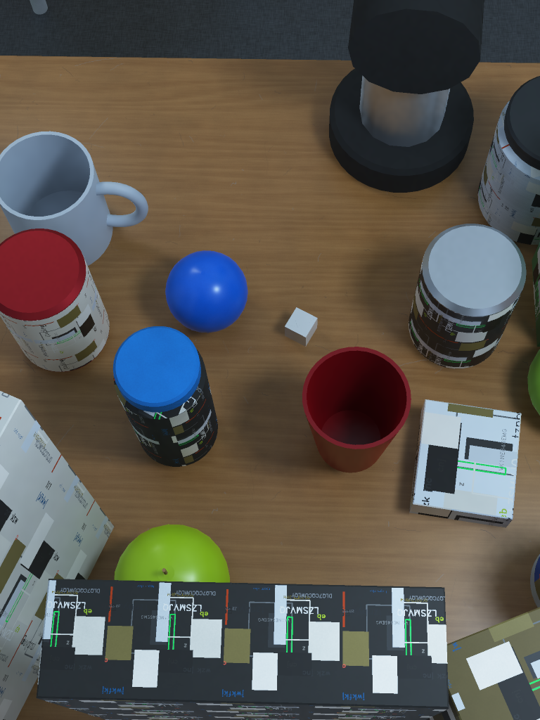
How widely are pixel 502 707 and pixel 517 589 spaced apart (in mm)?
233

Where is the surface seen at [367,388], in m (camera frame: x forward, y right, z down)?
(0.786, 0.073, 0.021)

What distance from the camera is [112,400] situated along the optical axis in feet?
2.744

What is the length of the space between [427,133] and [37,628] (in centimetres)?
49.1

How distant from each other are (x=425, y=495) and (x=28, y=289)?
1.063ft

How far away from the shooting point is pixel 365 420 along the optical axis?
0.820 metres

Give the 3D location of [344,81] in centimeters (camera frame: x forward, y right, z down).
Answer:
(90.1, 6.3, -23.8)

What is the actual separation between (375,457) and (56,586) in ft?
1.052

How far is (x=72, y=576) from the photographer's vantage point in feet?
2.433

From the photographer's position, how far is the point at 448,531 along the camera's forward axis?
0.791 metres

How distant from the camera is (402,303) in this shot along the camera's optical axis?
2.825 ft

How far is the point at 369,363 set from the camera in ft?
2.469

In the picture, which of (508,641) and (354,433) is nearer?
(508,641)

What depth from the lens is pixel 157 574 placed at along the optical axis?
709 millimetres

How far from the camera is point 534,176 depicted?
78.4 centimetres

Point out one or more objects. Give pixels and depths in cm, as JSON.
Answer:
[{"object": "cup", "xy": [355, 406], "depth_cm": 81.7}]

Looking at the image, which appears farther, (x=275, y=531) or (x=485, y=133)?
(x=485, y=133)

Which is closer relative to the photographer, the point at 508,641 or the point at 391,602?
the point at 391,602
